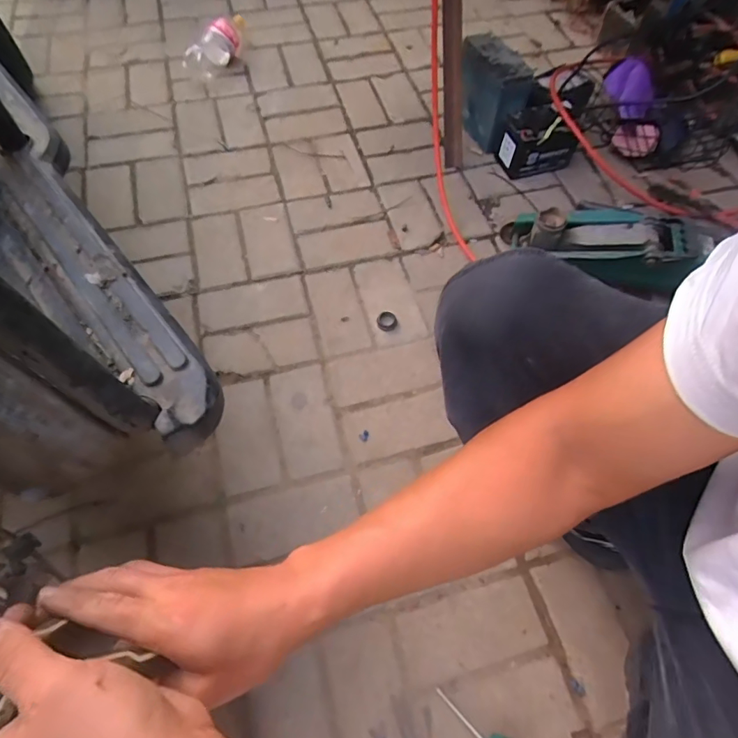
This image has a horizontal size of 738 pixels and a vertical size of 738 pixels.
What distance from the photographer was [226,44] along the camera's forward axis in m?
1.173

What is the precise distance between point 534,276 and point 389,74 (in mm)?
1054

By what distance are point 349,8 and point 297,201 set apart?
2.459ft

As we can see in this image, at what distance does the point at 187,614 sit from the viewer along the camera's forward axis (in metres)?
0.275

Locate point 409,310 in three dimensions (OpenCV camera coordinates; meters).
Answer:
(0.074, -0.109, 0.879)

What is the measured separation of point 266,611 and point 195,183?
948 millimetres

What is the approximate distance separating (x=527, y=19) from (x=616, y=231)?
0.890 meters

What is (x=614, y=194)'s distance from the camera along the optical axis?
3.357 feet

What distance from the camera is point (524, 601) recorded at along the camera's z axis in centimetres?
64.5

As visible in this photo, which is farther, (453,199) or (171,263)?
(453,199)

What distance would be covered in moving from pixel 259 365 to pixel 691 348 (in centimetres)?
67.2

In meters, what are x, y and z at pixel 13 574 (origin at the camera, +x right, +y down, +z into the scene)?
(-0.250, 0.144, 0.333)

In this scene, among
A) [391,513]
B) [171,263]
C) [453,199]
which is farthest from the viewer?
[453,199]

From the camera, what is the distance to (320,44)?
1.253 m

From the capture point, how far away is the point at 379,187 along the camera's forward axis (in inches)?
40.40

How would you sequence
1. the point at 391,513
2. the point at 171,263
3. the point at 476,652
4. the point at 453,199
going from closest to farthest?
1. the point at 391,513
2. the point at 476,652
3. the point at 171,263
4. the point at 453,199

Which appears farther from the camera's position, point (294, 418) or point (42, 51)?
point (42, 51)

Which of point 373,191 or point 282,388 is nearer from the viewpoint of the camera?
point 282,388

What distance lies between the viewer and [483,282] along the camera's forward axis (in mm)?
379

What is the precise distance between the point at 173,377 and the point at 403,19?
4.172 ft

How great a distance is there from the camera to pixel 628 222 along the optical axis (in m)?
0.821

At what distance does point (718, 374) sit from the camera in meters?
0.231

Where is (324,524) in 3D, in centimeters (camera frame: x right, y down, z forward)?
(-6.5, 22.9, 69.7)
